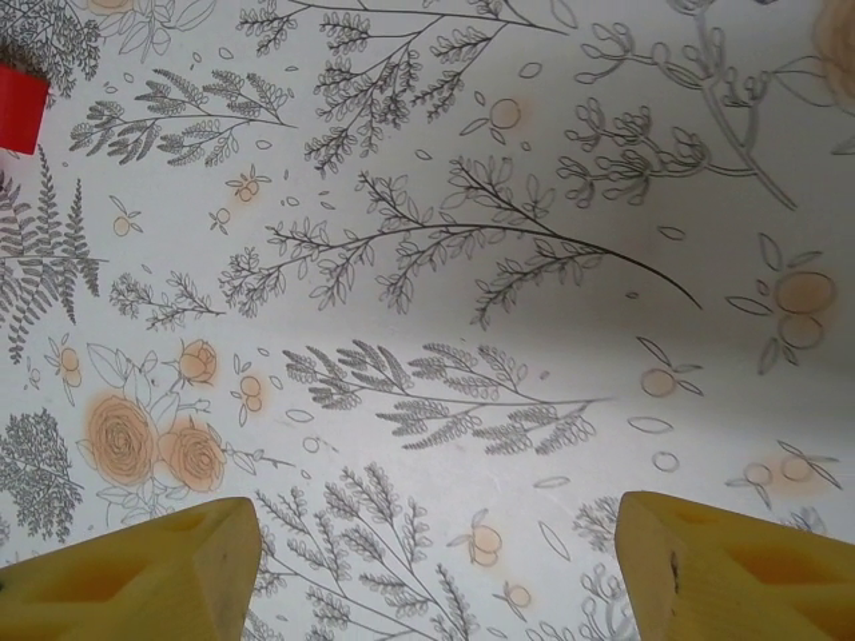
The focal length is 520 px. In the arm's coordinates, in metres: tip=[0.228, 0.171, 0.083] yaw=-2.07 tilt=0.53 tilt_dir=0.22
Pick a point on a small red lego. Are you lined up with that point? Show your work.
Small red lego: at (22, 92)
Where the gripper would land: (520, 423)
Offset right in the picture ~ -0.205 m
Offset up in the picture ~ 0.127 m
Picture right, in the arm's axes = (cos(yaw), sin(yaw)) = (cos(-2.07), sin(-2.07)) = (-0.479, -0.878)
Picture up, in the arm's axes = (-sin(yaw), cos(yaw)) = (0.878, -0.479)
Move = offset right * picture right + offset up * picture up = -0.205 * (-0.479, -0.878) + 0.127 * (0.878, -0.479) = (0.210, 0.119) m
Target = tip + move = (0.228, 0.171) + (0.210, 0.119) = (0.438, 0.290) m
Distance to move = sqrt(0.210**2 + 0.119**2) = 0.241 m
Lined up (within 0.02 m)? 0.241 >= 0.02, so no
